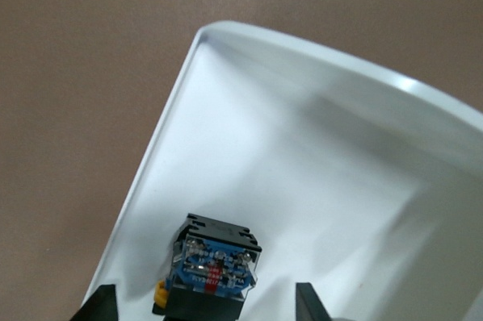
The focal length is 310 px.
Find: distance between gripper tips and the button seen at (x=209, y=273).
4.0 cm.

